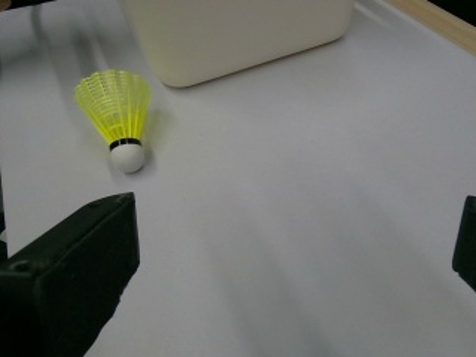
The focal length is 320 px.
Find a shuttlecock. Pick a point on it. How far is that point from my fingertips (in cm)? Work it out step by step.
Where the fingertips would meet: pixel (288, 197), depth ≈ 11.2 cm
Shuttlecock: pixel (119, 112), depth ≈ 27.1 cm
Ahead = object depth - fingertip depth = 27.1 - 11.2 = 15.9 cm
Right of the fingertips ≈ -12.9 cm
Down from the fingertips ≈ -6.2 cm
Distance = √(ahead² + right² + down²) = √(15.9² + (-12.9)² + (-6.2)²) = 21.4 cm
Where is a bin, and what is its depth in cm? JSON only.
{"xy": [238, 29], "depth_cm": 31.3}
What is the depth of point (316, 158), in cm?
28.5
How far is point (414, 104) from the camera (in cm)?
32.6
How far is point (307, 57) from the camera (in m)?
0.38
